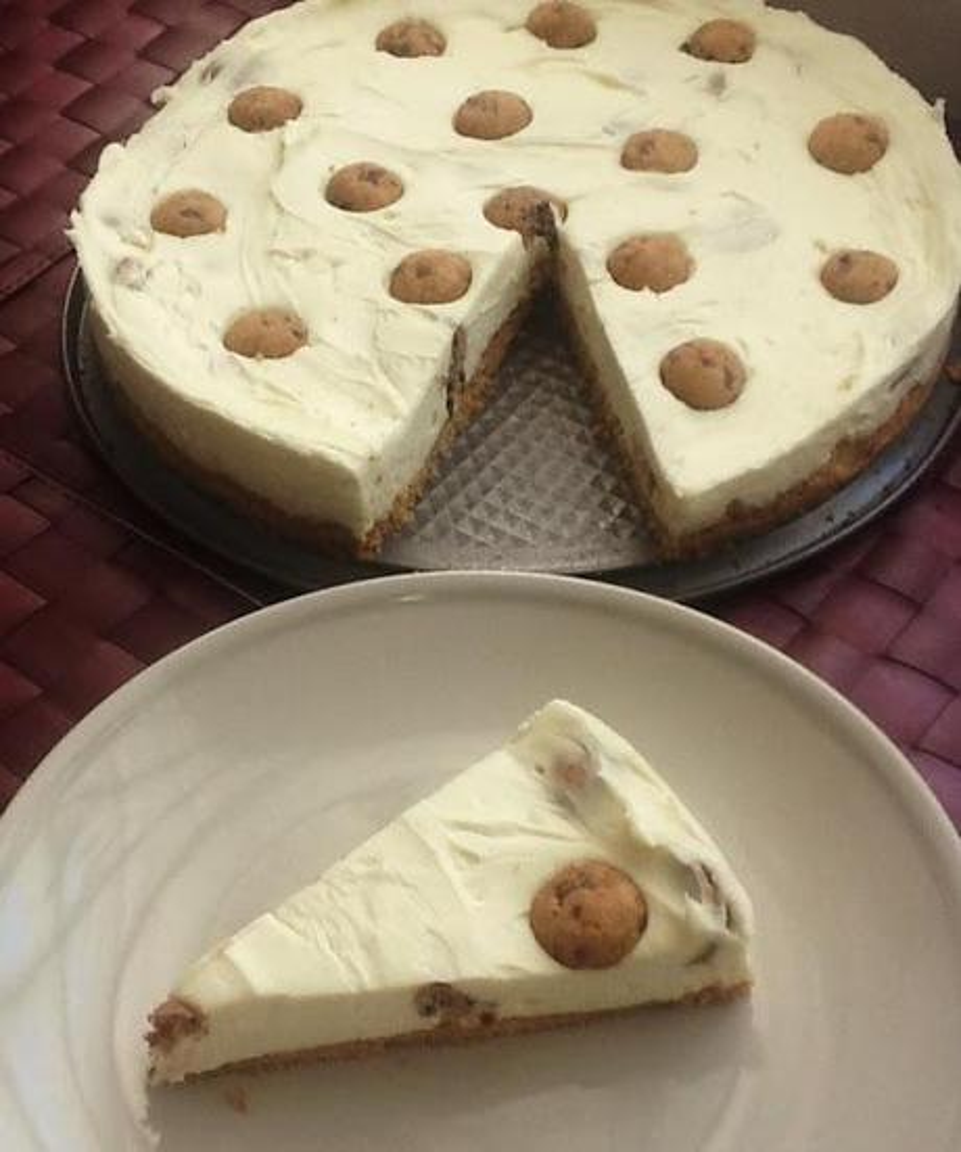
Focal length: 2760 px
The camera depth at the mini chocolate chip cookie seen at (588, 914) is 545 mm.
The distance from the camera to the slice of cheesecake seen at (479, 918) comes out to 553 mm.
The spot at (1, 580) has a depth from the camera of 658 mm.
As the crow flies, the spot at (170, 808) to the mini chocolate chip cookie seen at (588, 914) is 92 mm.
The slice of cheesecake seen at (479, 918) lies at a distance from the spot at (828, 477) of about 159 mm.
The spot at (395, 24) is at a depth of 748 mm.
